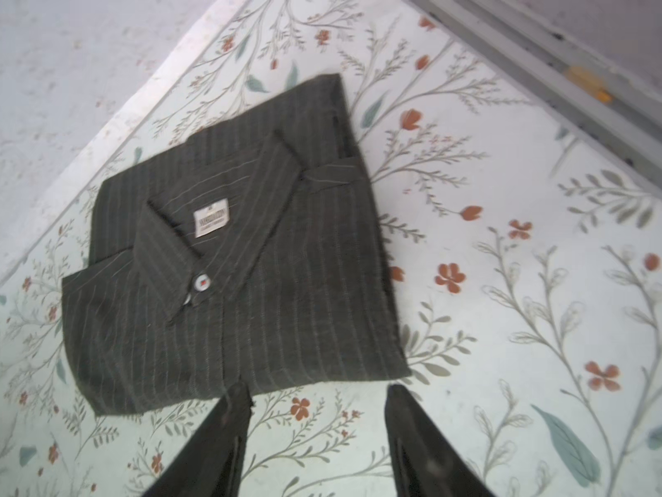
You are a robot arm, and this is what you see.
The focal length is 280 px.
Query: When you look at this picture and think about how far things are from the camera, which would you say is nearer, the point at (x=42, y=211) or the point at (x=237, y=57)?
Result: Of the two, the point at (x=42, y=211) and the point at (x=237, y=57), the one nearest the camera is the point at (x=237, y=57).
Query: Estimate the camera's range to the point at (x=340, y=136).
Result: The point at (x=340, y=136) lies at roughly 8.0 in from the camera.
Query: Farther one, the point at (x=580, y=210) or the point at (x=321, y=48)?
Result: Between the point at (x=580, y=210) and the point at (x=321, y=48), the one lying at greater depth is the point at (x=321, y=48).
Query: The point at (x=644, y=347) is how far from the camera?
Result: Along the camera's viewing axis, the point at (x=644, y=347) is 5.6 in out.
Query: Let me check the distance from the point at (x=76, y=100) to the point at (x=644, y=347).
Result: The distance of the point at (x=76, y=100) from the point at (x=644, y=347) is about 19.8 in.
